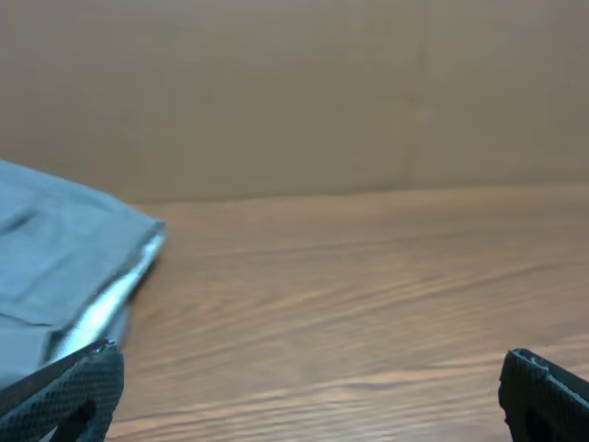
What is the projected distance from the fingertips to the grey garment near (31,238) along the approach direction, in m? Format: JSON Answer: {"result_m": 0.227}
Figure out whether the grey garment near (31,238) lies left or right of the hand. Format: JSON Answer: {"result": "left"}
